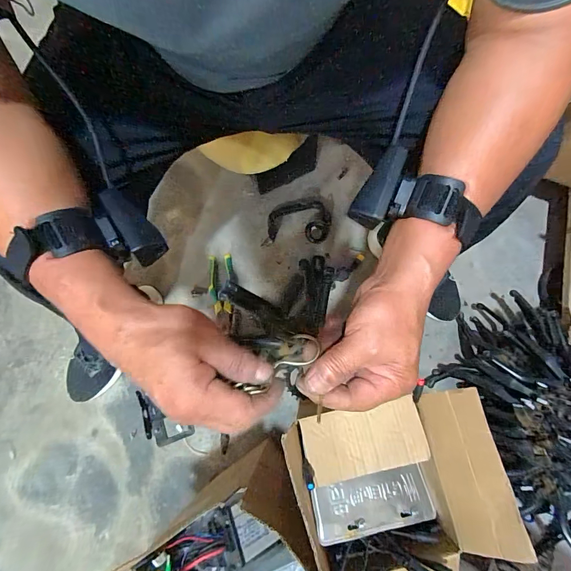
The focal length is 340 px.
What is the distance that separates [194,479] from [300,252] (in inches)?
20.55

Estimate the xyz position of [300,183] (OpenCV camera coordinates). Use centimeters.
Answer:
(4.1, -25.3, 83.9)

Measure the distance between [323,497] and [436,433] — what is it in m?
0.16

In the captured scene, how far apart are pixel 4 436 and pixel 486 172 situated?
95.7 cm

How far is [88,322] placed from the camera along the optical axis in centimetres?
24.7

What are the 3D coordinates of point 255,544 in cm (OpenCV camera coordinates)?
(-3.8, 34.7, 45.4)

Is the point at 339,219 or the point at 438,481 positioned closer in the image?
the point at 438,481

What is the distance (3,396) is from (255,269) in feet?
1.95

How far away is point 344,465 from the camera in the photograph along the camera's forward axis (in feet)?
1.37

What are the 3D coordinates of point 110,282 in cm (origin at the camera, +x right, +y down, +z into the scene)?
(-12.8, -0.2, 25.6)

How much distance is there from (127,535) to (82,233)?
0.67m

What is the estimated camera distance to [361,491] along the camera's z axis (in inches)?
16.73

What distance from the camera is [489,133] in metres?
0.25

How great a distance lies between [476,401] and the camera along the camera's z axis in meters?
0.39

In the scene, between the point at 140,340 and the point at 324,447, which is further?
the point at 324,447

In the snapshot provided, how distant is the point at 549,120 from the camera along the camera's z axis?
0.814ft

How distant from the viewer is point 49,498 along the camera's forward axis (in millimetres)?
689

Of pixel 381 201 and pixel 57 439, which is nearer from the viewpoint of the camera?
pixel 381 201

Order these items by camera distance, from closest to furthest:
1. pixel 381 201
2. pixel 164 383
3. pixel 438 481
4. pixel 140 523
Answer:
1. pixel 164 383
2. pixel 381 201
3. pixel 438 481
4. pixel 140 523

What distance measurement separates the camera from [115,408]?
0.72 m

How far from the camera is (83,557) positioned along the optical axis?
2.180 feet

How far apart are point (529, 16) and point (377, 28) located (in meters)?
0.15

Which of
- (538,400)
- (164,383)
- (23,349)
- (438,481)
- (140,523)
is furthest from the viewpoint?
(23,349)
